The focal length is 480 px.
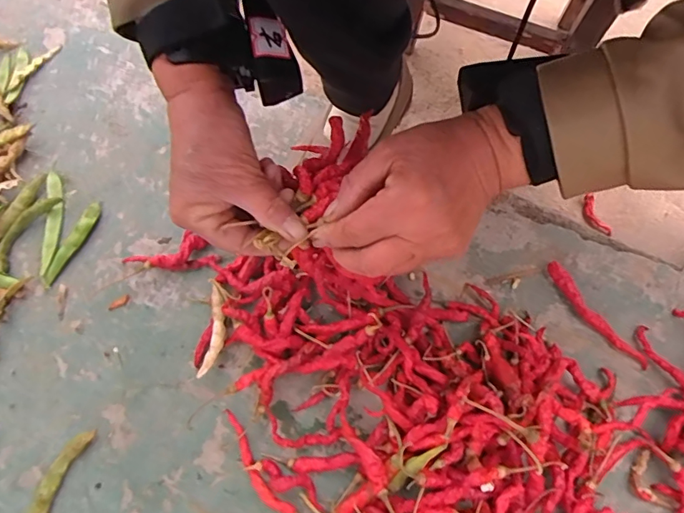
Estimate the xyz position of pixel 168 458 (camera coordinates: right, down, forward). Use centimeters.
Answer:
(-15.1, 17.7, 42.3)

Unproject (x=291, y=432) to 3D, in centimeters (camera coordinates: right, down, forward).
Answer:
(-4.5, 15.6, 42.8)

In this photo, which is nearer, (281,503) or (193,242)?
(281,503)

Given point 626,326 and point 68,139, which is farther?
point 68,139

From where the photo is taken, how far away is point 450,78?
69.3 cm

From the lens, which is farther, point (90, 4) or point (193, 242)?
point (90, 4)

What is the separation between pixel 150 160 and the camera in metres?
0.534

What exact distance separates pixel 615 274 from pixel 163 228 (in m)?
0.456

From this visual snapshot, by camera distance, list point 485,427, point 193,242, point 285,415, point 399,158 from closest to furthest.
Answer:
point 399,158, point 485,427, point 285,415, point 193,242

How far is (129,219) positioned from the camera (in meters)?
0.506

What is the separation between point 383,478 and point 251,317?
17.6cm

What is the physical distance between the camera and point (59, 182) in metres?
0.518

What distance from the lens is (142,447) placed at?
427mm

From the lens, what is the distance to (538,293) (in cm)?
46.1

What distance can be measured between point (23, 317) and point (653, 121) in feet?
1.765

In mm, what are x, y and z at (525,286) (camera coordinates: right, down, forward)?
(178, 29, 464)

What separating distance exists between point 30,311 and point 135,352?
0.118 metres

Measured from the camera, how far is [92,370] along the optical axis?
0.455 metres

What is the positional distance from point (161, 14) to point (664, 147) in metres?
0.277

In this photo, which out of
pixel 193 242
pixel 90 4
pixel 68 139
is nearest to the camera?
pixel 193 242

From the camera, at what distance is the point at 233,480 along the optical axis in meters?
0.411

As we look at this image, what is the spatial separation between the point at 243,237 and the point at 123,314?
241 mm

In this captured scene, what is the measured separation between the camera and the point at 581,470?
1.281 feet
